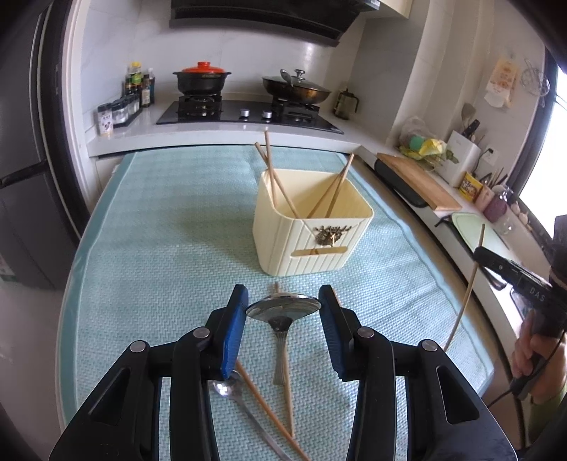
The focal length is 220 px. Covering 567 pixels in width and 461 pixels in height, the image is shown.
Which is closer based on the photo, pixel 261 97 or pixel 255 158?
pixel 255 158

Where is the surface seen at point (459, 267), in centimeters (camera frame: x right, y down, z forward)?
(47.2, 9.7, 44.1)

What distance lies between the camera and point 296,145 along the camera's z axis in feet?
2.444

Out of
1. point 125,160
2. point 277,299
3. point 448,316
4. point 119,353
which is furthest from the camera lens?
point 125,160

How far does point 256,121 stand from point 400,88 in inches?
27.99

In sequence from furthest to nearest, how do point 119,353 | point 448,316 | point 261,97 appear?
point 261,97, point 448,316, point 119,353

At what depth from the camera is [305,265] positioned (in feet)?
1.135

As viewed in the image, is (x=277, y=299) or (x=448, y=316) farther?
(x=448, y=316)

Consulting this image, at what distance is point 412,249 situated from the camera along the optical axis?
0.482m

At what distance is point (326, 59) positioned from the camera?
99.5cm

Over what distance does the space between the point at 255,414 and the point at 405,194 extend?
68.8 cm

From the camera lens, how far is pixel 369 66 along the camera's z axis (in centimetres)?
92.1

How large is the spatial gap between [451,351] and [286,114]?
1.003 m

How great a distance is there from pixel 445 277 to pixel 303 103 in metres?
0.849

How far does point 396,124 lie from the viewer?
0.873 metres

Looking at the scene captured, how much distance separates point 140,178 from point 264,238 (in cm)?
40.4

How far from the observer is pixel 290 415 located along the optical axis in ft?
0.640

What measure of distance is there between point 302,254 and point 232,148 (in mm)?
483

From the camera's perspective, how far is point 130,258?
1.015 ft

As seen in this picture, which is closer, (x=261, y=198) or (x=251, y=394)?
(x=251, y=394)

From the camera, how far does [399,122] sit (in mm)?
867

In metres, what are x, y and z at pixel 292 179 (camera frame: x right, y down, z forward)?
(0.015, -0.088, 0.371)

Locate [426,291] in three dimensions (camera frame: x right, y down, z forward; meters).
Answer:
(0.310, 0.130, 0.390)
